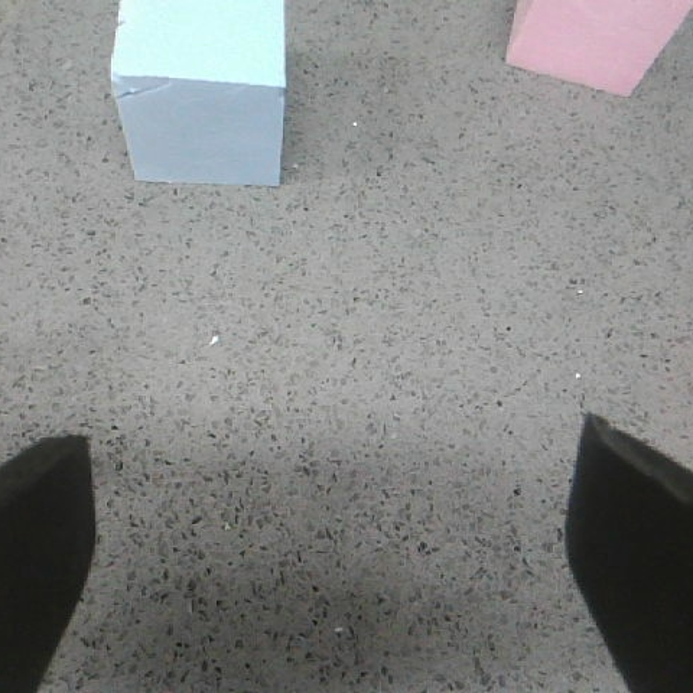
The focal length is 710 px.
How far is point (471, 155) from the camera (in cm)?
32.0
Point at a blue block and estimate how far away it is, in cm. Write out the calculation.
Location: (197, 64)
Edges: (114, 92), (283, 92)
Size in the image = 283 - 114 = 169 px
True size ~ 5.9 cm
Distance = focal length * true size / size in the image = 710 * 5.9 / 169 = 24.8 cm
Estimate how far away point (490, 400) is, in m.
0.270
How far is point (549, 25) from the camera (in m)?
0.321
